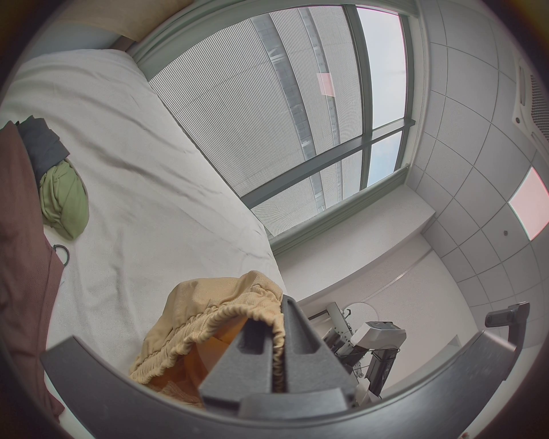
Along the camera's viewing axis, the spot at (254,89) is 87cm out.
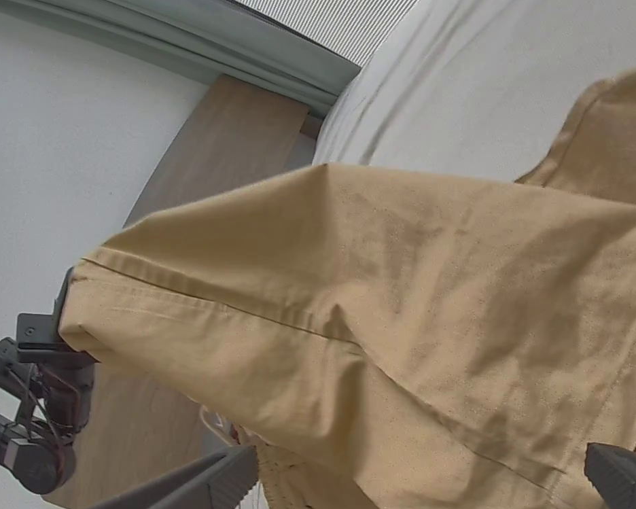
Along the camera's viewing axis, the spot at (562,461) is 10cm out.
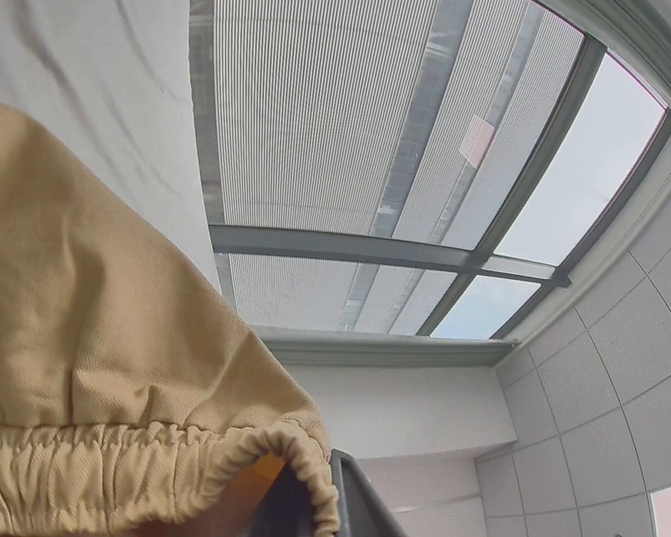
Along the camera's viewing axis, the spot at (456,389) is 242cm out.
